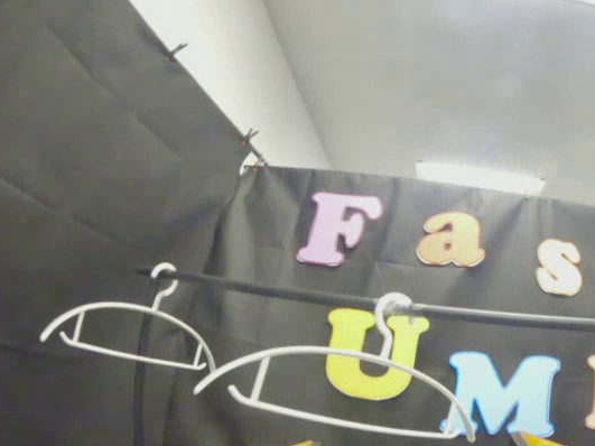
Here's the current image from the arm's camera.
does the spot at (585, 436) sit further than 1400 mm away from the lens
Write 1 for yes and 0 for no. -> 0
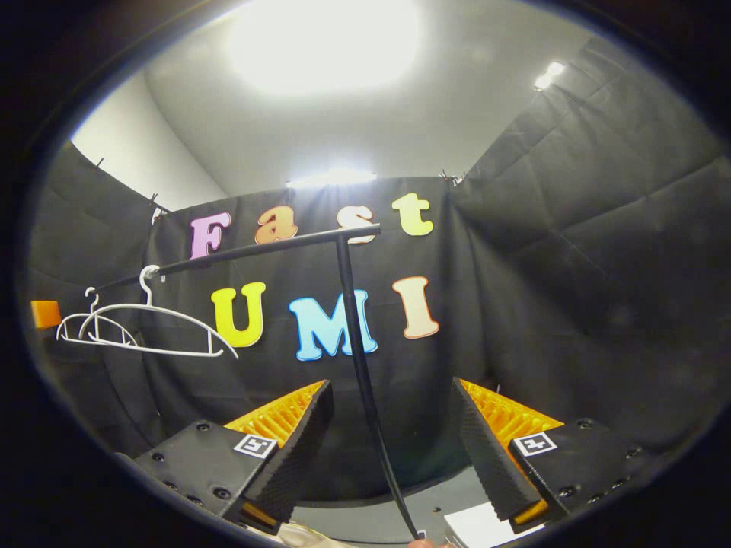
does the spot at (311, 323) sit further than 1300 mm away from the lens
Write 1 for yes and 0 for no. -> 0
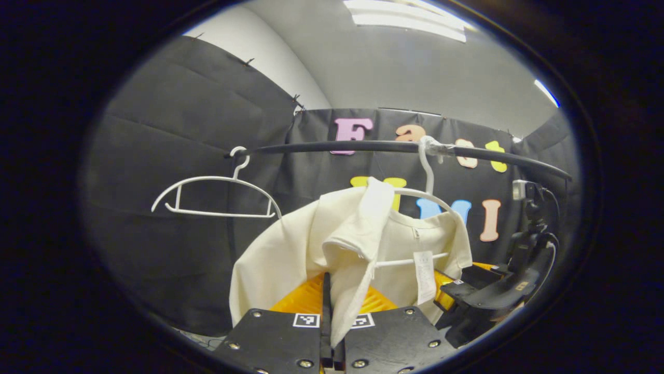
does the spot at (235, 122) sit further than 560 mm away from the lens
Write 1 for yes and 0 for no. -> 1
